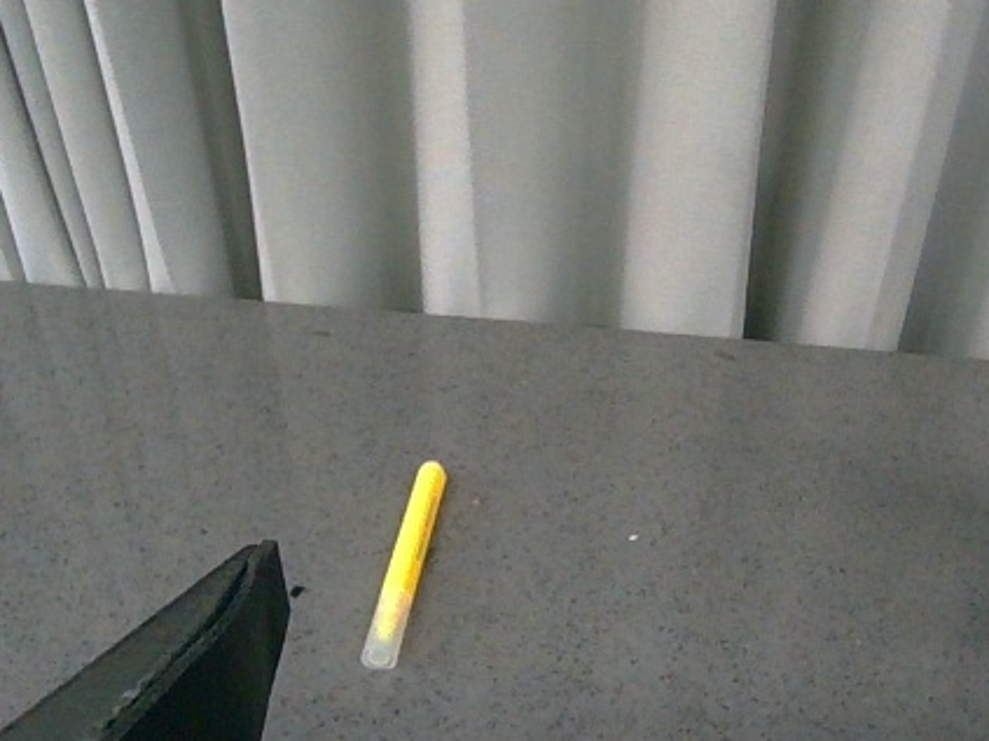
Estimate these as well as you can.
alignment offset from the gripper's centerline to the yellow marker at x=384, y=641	left: 88 millimeters, down: 231 millimeters
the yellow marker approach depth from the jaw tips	219 millimeters
